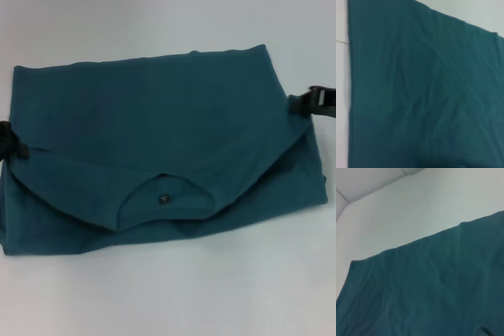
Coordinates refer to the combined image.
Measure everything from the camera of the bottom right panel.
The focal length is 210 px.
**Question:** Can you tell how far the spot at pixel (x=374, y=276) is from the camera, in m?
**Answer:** 0.567

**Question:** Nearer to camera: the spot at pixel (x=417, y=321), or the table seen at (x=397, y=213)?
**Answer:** spot at pixel (x=417, y=321)

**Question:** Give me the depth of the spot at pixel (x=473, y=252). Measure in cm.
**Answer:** 42.4

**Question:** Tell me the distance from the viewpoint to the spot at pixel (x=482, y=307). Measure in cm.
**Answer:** 33.7

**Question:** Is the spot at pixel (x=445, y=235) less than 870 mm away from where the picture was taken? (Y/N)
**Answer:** Y.

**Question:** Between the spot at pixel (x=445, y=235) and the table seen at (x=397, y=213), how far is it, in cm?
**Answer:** 28.4

